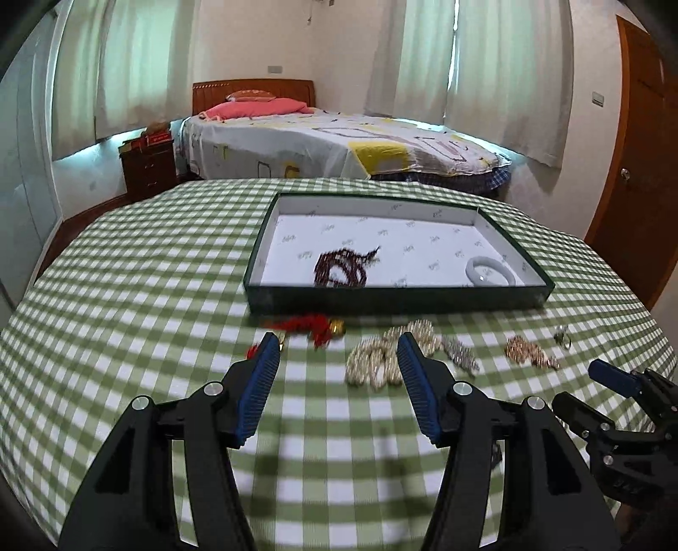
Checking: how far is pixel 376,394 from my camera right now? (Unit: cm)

It's about 16.7 cm away.

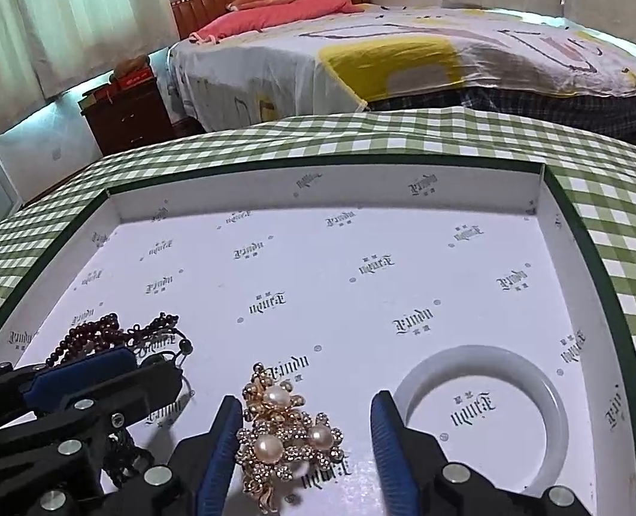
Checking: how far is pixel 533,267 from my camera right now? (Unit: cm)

It's about 17.2 cm away.

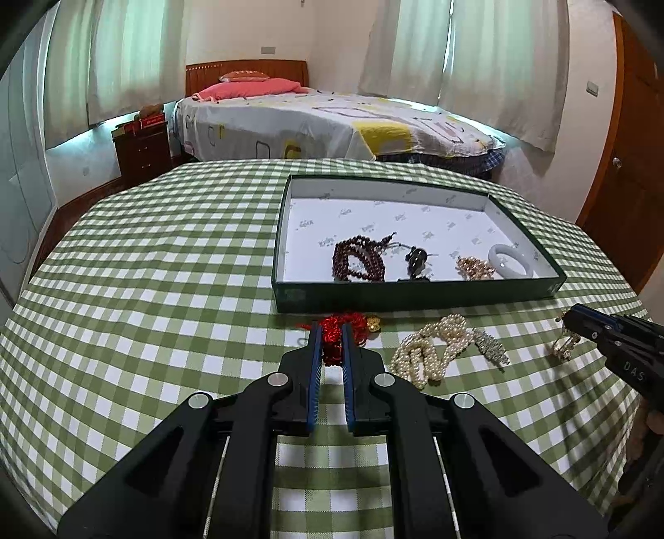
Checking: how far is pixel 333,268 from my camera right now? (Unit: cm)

It's about 23.4 cm away.

